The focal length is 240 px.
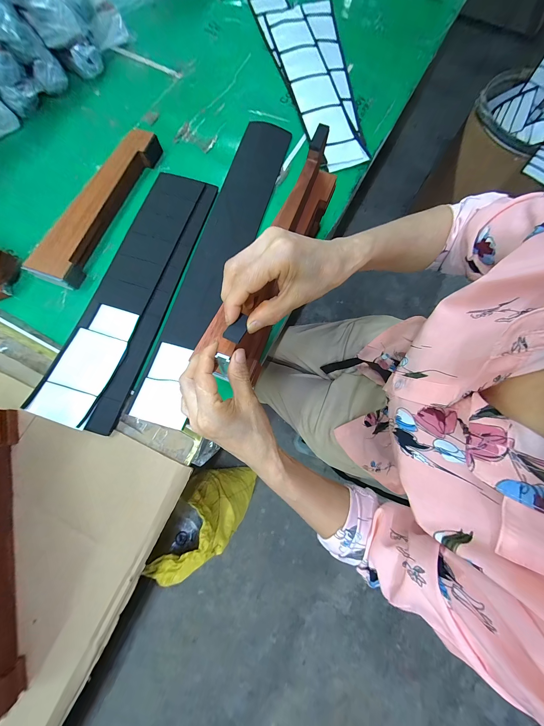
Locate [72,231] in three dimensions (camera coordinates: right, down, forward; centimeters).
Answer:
(-34.8, -22.9, 42.7)

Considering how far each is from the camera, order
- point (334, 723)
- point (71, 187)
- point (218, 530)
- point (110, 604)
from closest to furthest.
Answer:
point (110, 604)
point (71, 187)
point (218, 530)
point (334, 723)

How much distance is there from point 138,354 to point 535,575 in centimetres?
48.4

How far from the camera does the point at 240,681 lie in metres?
0.85

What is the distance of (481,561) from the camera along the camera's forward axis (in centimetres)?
15.7

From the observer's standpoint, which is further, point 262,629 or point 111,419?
point 262,629

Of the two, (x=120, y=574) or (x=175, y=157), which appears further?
(x=175, y=157)

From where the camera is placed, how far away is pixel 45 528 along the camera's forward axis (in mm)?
341

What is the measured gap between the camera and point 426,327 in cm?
23.3

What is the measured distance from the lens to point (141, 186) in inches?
19.45

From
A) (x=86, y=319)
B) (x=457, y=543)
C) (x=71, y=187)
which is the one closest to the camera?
(x=457, y=543)

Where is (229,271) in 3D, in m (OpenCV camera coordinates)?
(-0.035, -0.075, 0.201)

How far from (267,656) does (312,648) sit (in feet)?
0.53

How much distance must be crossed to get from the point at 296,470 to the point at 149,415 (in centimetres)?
25.4

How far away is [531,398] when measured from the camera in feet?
0.52

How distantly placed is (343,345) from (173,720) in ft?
4.58

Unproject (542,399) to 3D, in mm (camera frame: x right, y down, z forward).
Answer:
(170, 23, 153)

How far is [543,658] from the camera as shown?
129 millimetres

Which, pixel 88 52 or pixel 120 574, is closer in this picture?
pixel 120 574

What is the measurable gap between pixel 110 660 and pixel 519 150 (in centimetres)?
220.7

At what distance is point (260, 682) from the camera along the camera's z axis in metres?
0.85

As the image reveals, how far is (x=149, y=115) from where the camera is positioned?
545 mm

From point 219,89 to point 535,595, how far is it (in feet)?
2.96
